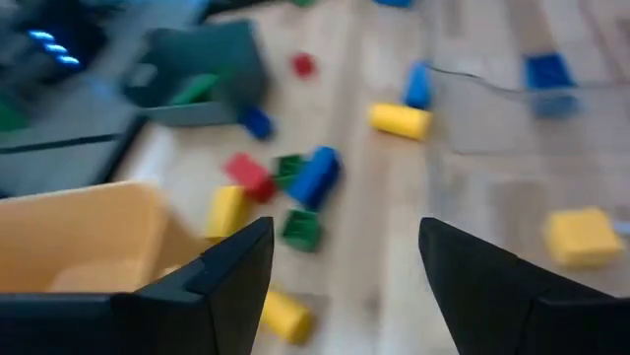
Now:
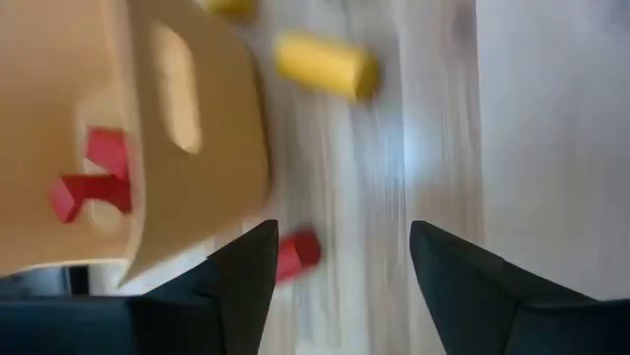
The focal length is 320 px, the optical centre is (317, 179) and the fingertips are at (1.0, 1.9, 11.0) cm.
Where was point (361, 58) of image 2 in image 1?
[301, 314]
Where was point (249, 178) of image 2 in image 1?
out of view
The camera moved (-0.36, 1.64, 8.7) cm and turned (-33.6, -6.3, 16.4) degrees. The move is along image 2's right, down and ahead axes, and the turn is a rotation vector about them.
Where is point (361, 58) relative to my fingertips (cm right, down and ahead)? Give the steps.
Same point in image 1: (301, 314)
Lens distortion: small
Corrected for the turn = (301, 314) rotated by (33.6, 6.3, -16.4) degrees = (347, 115)
Parallax in y = 115 − 58 = 57 px
Pixels from centre = 115 − 179 = -64 px
Depth = (focal length × move down − pixels from centre × move ahead) ÷ parallax = (320 × 1.64 − (-64) × 8.7) ÷ 57 = (524.8 − (-556.8)) ÷ 57 = 1081.6 ÷ 57 = 19.0 cm
Right of the camera = (x − centre x) × depth ÷ focal length = (361 − 317) × 19.0 ÷ 320 = 2.6 cm
Down from the camera = (y − centre y) × depth ÷ focal length = (58 − 179) × 19.0 ÷ 320 = -7.2 cm
Offset = (right, down, depth) − fingertips = (2.6, -7.2, 19.0) − (1.0, 1.9, 11.0) = (1.6, -9.1, 8.0) cm
Between the fingers? no
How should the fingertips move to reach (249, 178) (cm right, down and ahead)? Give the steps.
Same point in image 1: out of view, so can't triangulate
Estimated depth ≈ 22.4 cm
Right of the camera = (x − centre x) × depth ÷ focal length = (249 − 317) × 22.4 ÷ 320 = -4.8 cm
Down from the camera = (y − centre y) × depth ÷ focal length = (178 − 179) × 22.4 ÷ 320 = -0.1 cm
Offset = (right, down, depth) − fingertips = (-4.8, -0.1, 22.4) − (1.0, 1.9, 11.0) = (-5.8, -2.0, 11.4) cm
Between the fingers? no
